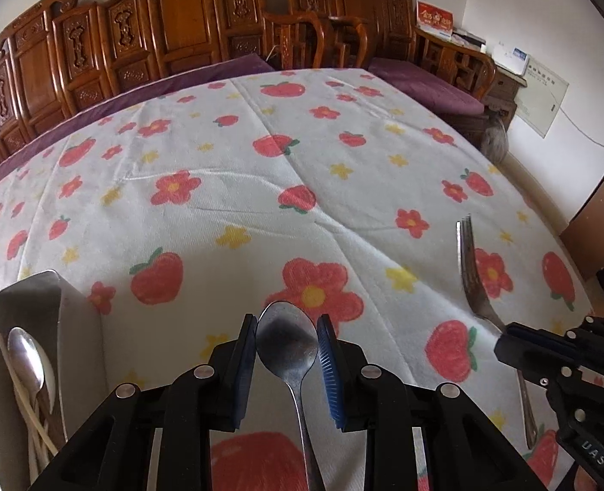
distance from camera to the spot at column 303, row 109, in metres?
0.361
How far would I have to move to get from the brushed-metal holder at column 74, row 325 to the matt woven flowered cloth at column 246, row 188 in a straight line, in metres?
0.195
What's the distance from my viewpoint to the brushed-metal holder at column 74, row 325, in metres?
0.120
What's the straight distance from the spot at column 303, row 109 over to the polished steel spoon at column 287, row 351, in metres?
0.353
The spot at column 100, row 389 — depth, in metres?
0.122
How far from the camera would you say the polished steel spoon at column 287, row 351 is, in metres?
0.116
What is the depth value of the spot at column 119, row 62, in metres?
0.681
